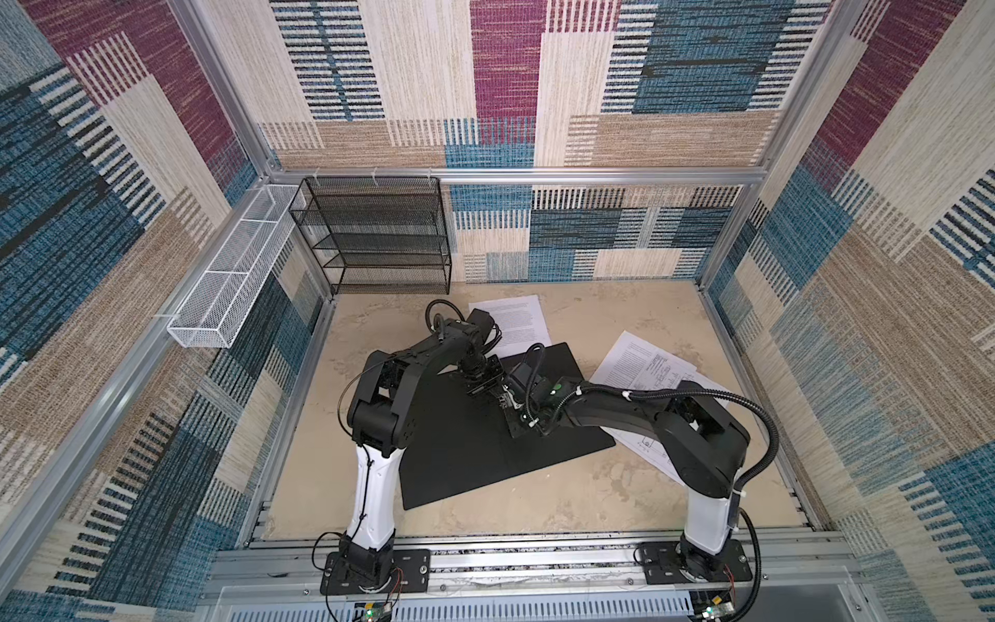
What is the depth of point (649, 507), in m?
0.825
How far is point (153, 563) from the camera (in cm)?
63.5
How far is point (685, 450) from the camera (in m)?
0.487
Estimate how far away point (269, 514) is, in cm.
82.1
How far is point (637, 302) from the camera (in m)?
1.203
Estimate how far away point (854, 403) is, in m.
0.747
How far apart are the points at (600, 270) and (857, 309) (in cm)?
64.2
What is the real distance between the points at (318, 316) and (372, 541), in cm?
78.7
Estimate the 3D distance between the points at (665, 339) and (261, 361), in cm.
104.3
